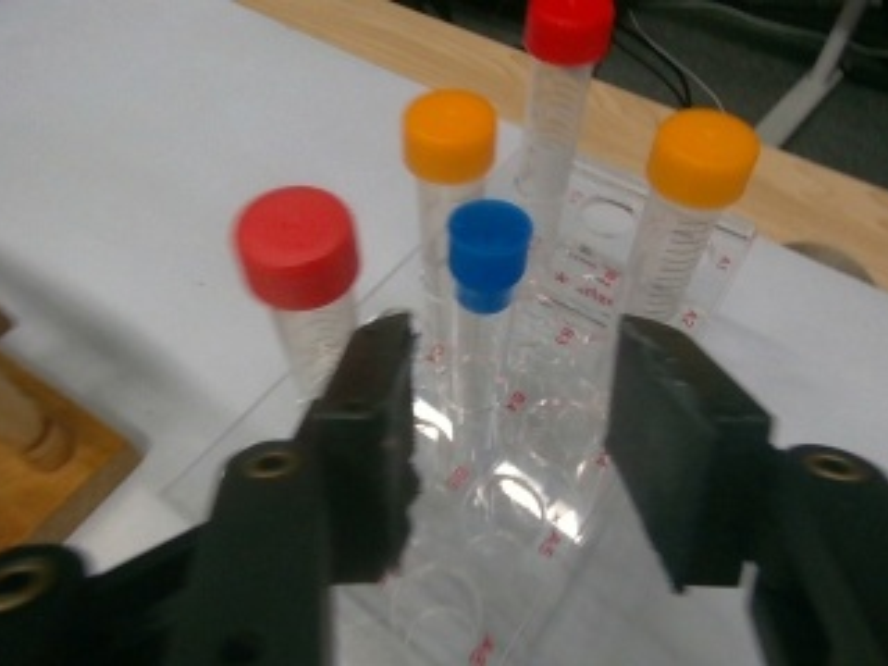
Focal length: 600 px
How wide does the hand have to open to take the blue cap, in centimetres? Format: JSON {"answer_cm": 1.4}
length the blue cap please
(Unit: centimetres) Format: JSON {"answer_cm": 2.2}
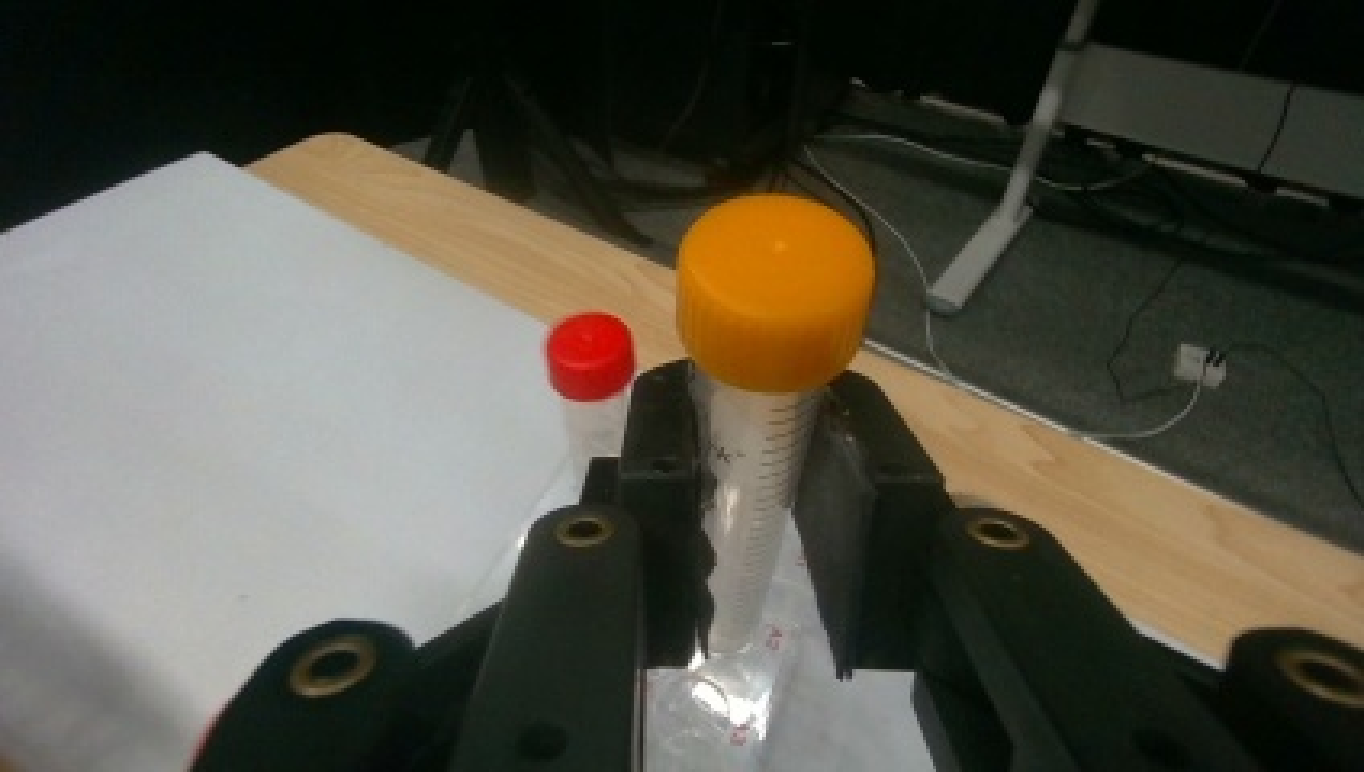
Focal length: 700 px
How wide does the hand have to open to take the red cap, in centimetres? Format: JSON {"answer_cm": 1.9}
